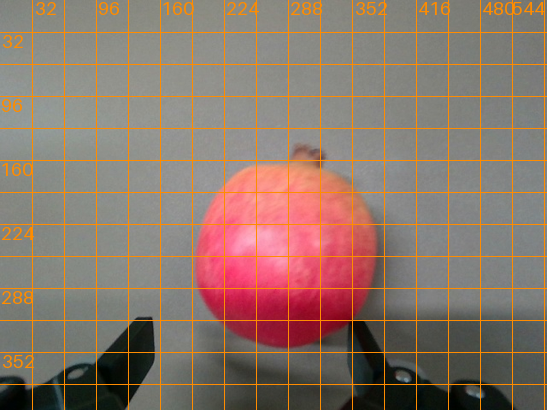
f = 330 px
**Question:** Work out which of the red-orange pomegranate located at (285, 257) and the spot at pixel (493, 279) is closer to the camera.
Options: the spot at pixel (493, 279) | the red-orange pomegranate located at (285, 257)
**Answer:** the red-orange pomegranate located at (285, 257)

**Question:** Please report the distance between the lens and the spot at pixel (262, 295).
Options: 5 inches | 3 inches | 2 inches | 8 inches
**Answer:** 5 inches

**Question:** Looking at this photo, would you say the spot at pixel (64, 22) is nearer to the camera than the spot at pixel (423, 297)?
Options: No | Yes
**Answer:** No

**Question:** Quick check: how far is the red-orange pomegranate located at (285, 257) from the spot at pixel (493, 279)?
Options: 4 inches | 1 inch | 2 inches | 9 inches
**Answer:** 4 inches

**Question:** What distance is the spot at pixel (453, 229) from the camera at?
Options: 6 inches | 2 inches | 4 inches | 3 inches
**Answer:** 6 inches

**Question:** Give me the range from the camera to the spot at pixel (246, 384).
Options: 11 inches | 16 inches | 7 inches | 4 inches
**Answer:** 7 inches

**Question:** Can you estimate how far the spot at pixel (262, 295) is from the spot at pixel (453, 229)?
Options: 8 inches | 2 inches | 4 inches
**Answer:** 4 inches

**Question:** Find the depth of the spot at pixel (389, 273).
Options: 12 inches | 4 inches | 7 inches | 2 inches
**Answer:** 7 inches

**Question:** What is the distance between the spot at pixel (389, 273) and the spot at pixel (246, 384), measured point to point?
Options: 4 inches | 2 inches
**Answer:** 4 inches

